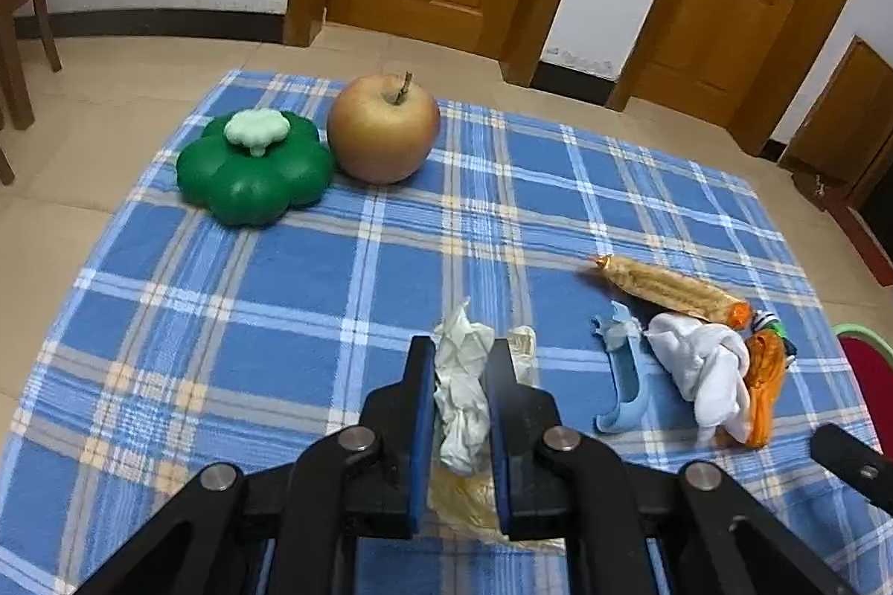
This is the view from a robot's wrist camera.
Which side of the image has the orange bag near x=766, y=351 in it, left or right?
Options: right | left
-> right
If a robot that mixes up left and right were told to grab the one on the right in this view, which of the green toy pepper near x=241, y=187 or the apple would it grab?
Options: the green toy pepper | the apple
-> the green toy pepper
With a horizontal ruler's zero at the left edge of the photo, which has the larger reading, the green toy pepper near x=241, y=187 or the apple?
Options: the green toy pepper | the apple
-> the apple
